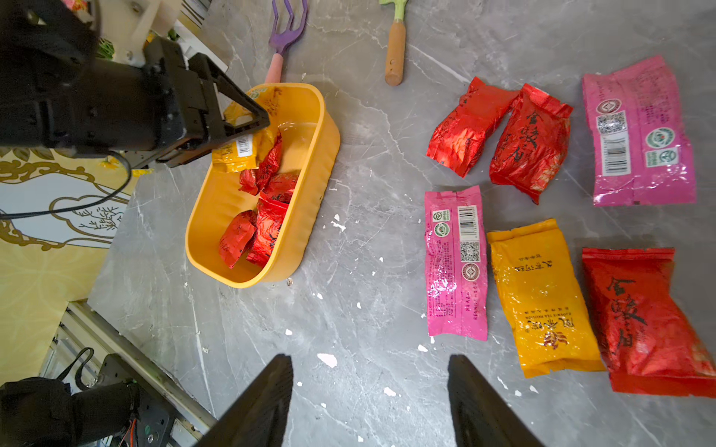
Prompt: Is the pink tea bag located at <456, 261> farther right than the robot hand? Return JSON.
Response: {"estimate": true}

Prompt: So if the pink tea bag located at <456, 261> were to go to where the red bag located at <530, 154> is, what's that move in the camera's left/right, up/down and forward/back? Give it in centimetres. Count right and up and forward as positive. Return JSON.
Response: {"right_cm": 6.8, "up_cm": 9.1, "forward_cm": 0.0}

Prompt: On the screen, to get to the red bag located at <530, 154>, which vertical direction does the yellow sachet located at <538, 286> need to take? Return JSON.
Response: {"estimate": "up"}

Prompt: Say left or right: where is the gripper relative to the yellow sachet in the picture? Return JSON.
Response: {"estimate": "left"}

